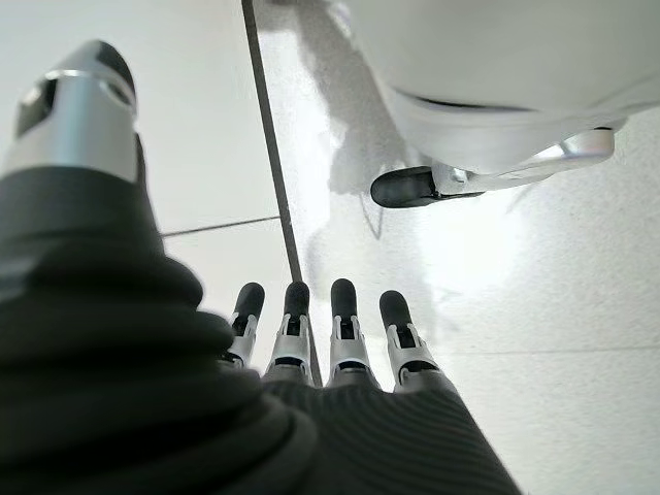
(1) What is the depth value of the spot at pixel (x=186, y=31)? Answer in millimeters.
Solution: 389 mm
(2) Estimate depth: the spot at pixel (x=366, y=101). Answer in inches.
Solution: 22.8 in
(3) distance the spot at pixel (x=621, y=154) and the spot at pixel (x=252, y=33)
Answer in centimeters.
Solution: 63.2 cm
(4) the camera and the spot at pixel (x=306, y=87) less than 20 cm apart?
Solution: No
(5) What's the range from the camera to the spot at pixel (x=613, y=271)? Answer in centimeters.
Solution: 49.8 cm
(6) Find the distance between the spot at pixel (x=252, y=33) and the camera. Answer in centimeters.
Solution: 62.0 cm
